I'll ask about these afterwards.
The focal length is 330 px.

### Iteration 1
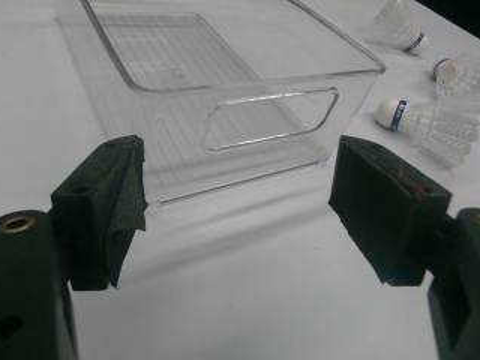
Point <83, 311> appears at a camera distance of 0.136 m.

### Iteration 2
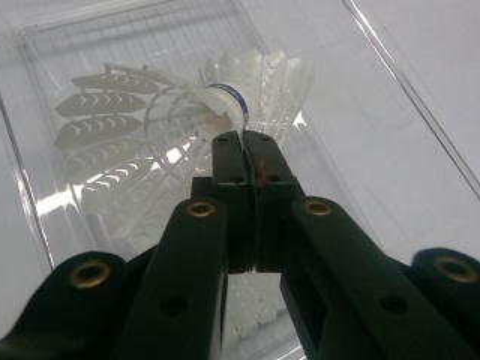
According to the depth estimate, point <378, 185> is 0.219 m from the camera.
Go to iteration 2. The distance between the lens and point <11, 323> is 0.153 m.

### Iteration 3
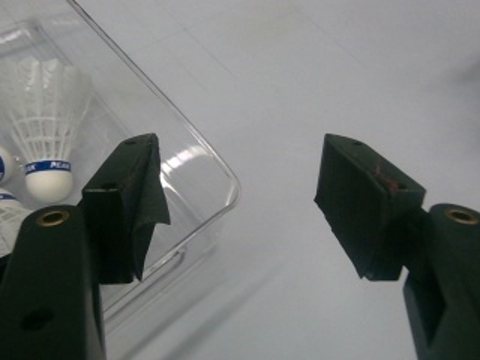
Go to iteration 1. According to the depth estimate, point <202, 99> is 0.142 m from the camera.
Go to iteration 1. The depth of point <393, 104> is 0.296 m.
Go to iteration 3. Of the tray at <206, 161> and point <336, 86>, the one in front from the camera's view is the tray at <206, 161>.
